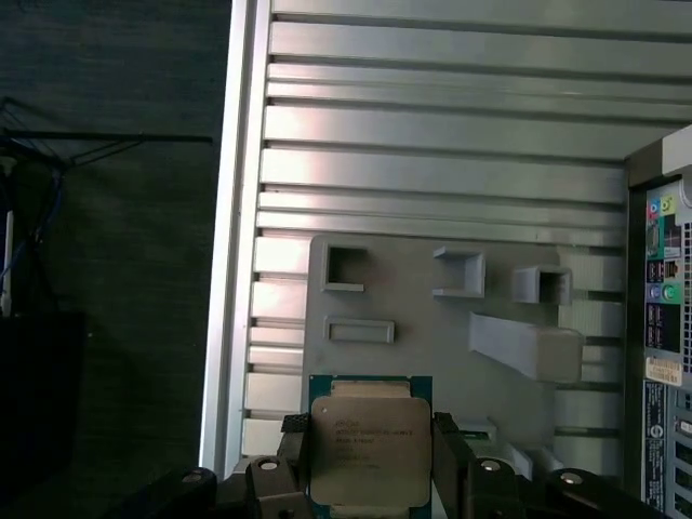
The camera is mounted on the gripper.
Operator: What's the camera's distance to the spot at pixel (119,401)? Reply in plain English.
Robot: Its depth is about 1.194 meters.
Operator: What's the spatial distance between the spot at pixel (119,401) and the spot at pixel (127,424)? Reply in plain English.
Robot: They're about 0.067 meters apart.
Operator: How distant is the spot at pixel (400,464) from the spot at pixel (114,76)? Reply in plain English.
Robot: The distance is about 1.470 meters.
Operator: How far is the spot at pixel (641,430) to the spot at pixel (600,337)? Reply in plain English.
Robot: Roughly 0.080 meters in a straight line.
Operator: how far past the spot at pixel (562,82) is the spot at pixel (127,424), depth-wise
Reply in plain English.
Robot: Close to 0.805 meters.
